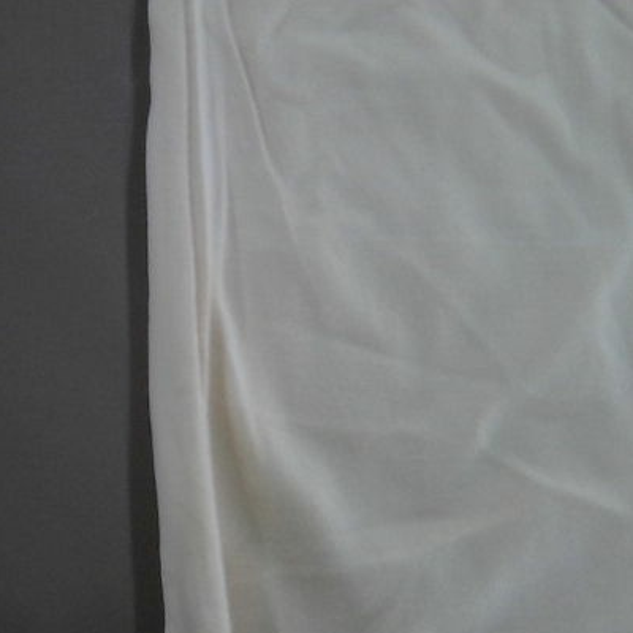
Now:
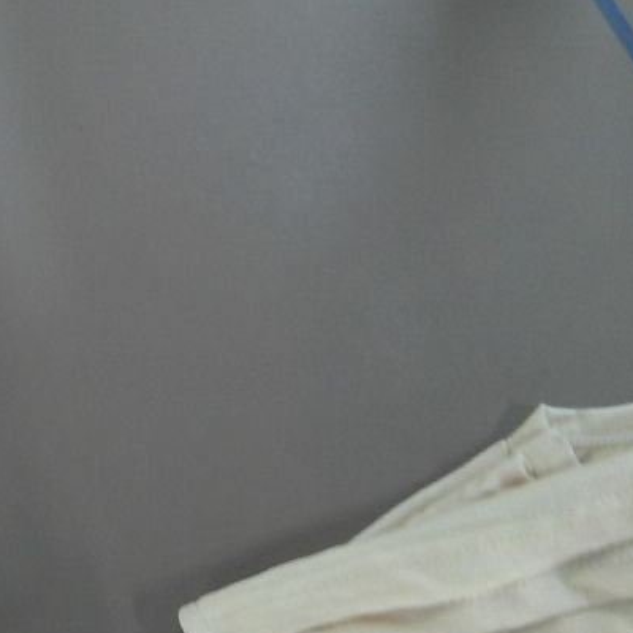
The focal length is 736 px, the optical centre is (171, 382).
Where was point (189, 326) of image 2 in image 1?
out of view
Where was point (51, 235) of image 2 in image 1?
out of view
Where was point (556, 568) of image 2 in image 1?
out of view
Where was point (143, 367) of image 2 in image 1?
out of view
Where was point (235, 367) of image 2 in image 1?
out of view
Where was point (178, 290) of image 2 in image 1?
out of view
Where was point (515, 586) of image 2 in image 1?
out of view
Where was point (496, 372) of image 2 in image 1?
out of view
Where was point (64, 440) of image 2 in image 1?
out of view
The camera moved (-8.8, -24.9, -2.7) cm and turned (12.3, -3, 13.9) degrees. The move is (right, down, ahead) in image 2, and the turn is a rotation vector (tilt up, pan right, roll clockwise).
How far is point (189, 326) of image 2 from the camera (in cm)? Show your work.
Match in image 1: out of view, so can't triangulate
Depth ≈ 30.3 cm
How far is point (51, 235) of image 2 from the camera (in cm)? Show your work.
Match in image 1: out of view, so can't triangulate
Depth ≈ 31.7 cm
